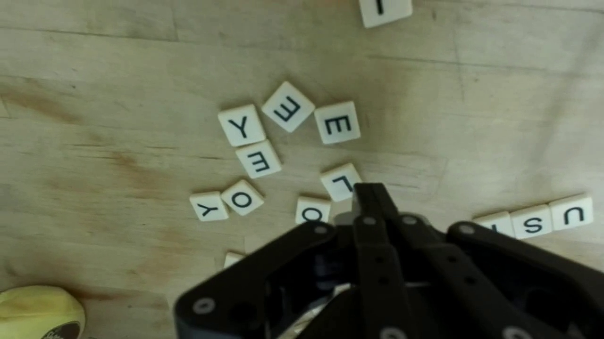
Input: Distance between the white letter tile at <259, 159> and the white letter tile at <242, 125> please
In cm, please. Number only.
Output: 2.0
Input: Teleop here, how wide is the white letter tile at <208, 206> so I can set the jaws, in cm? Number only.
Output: 1.8
